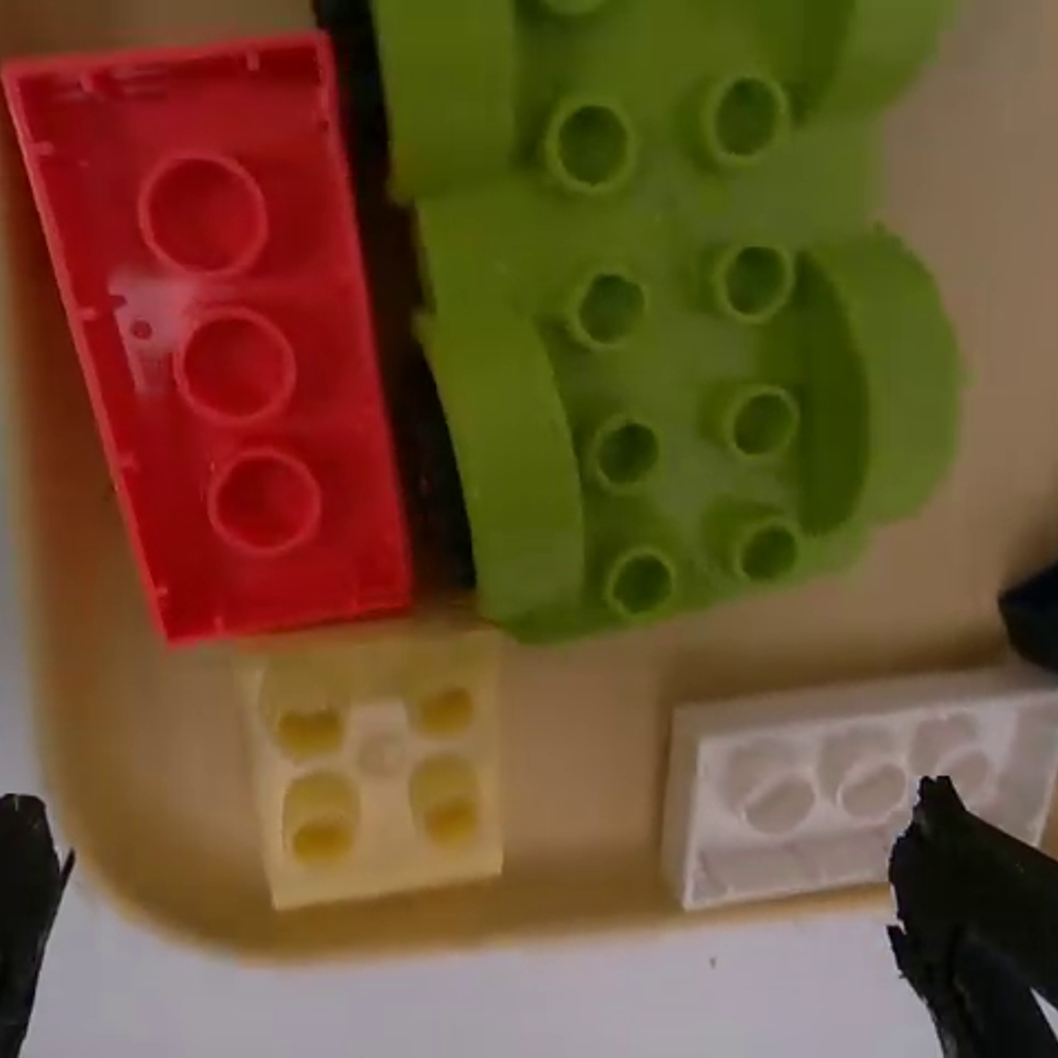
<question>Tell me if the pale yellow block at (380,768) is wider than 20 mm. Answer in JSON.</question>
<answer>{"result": true}</answer>
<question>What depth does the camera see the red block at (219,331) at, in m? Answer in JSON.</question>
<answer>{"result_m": 0.094}</answer>
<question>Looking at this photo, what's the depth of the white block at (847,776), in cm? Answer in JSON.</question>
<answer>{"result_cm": 13.8}</answer>
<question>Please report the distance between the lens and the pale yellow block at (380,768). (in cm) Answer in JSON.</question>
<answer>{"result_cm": 11.1}</answer>
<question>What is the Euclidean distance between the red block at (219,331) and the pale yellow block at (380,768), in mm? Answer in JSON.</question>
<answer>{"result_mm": 57}</answer>
